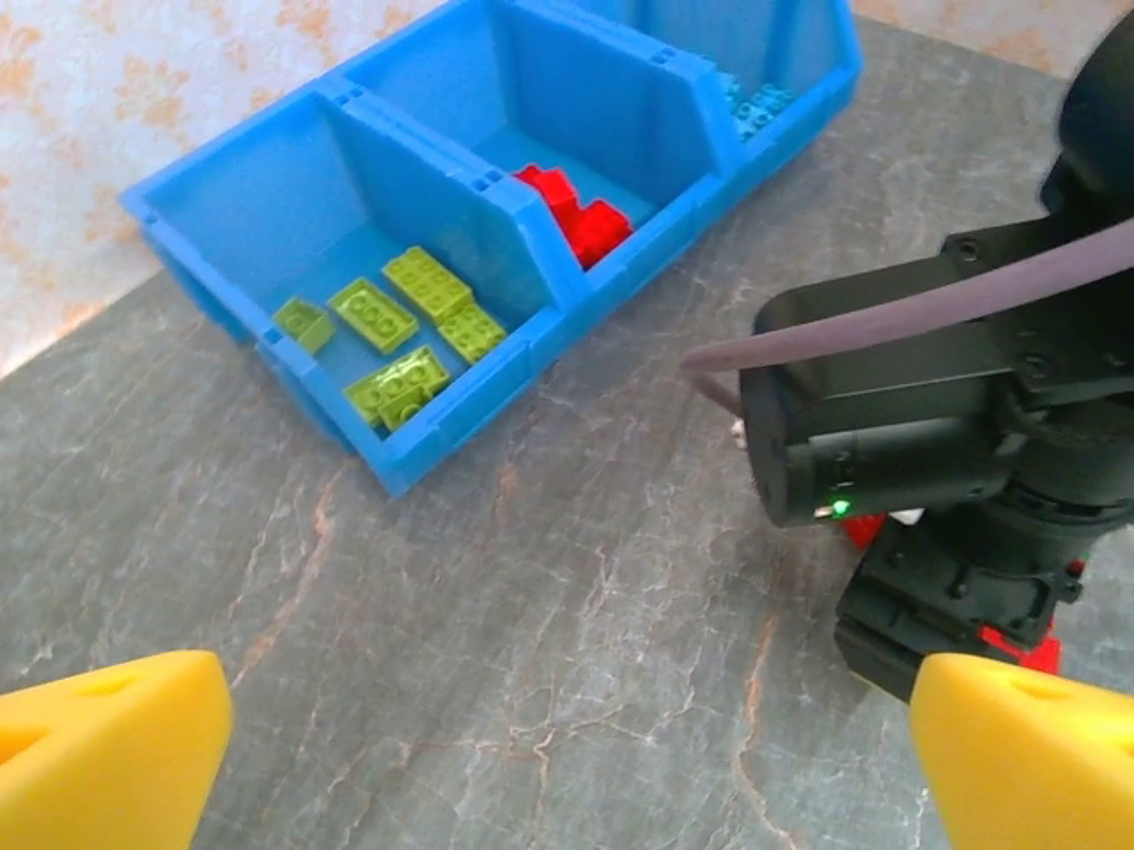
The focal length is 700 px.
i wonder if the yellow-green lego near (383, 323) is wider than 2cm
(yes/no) yes
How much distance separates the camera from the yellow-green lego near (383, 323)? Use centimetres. 47.4cm
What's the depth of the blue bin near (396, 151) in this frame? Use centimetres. 42.8cm
